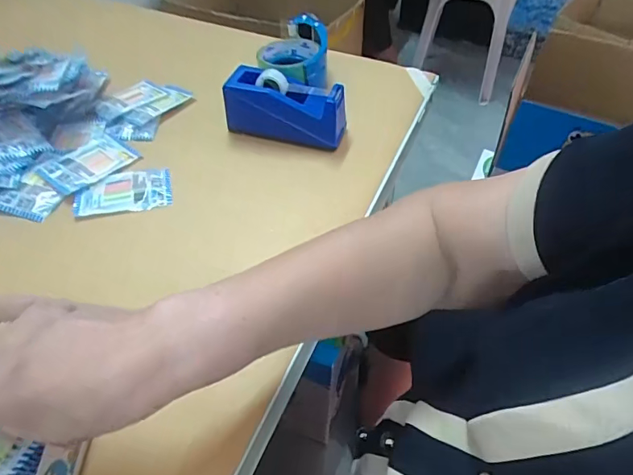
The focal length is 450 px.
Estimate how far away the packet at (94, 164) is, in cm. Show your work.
Opposite edges: (48, 183), (128, 146)
Real span ≈ 10.6 cm
Apparent span = √((128 - 48)² + (183 - 146)²) = 88 px
Depth = focal length · real span / apparent span = 450 · 10.6 / 88 = 54.2 cm
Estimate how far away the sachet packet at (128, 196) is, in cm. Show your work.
Opposite edges: (74, 199), (172, 189)
Real span ≈ 11.3 cm
Apparent span = √((172 - 74)² + (199 - 189)²) = 99 px
Depth = focal length · real span / apparent span = 450 · 11.3 / 99 = 51.4 cm
